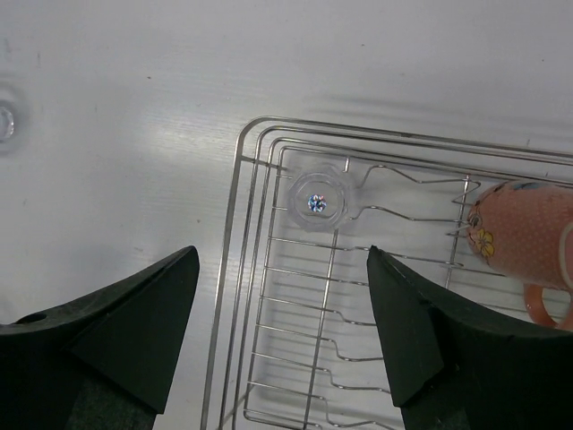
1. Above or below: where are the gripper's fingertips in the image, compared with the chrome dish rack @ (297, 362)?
Above.
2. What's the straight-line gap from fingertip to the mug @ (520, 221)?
Roughly 19.0 cm.
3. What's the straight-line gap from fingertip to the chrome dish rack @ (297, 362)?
Roughly 26.4 cm.
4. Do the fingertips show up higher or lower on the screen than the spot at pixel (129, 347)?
Higher.
